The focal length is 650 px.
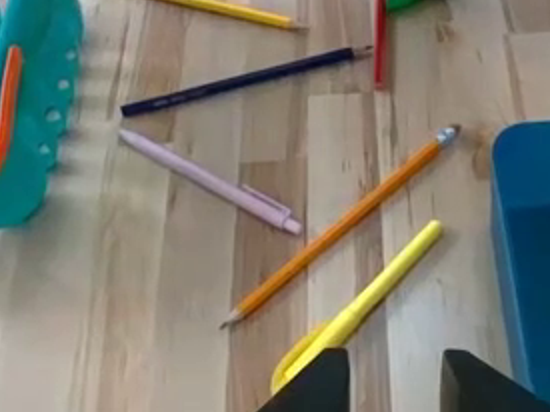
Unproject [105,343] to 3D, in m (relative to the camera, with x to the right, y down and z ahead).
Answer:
(-0.093, 0.077, 0.366)

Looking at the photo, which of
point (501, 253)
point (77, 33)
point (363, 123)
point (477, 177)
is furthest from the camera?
point (77, 33)

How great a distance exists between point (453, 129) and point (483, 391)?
333 mm

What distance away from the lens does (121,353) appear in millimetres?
361

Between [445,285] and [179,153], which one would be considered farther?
[179,153]

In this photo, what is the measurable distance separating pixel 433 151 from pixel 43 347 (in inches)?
9.94

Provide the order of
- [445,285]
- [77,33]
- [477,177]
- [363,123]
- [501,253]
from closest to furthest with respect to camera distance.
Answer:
1. [501,253]
2. [445,285]
3. [477,177]
4. [363,123]
5. [77,33]

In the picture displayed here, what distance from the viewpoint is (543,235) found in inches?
13.96

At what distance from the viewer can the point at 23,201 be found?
1.292 feet

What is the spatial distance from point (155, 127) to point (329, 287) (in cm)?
16.5

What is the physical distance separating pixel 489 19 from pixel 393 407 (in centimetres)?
27.6

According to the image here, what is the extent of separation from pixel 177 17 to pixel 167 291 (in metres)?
0.217

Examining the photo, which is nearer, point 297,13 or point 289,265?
point 289,265

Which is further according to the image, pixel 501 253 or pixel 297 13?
pixel 297 13

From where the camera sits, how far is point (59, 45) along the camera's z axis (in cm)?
42.3

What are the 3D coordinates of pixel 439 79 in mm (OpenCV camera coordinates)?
(108, -83, 424)

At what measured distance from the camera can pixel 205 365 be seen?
13.75 inches

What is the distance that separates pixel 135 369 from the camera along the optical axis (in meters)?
0.355

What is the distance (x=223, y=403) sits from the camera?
1.104 feet

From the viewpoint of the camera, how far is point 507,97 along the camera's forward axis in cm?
40.8

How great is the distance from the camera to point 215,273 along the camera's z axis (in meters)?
0.377

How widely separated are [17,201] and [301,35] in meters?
0.215

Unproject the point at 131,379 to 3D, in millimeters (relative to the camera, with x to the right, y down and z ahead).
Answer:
(-77, 94, 352)
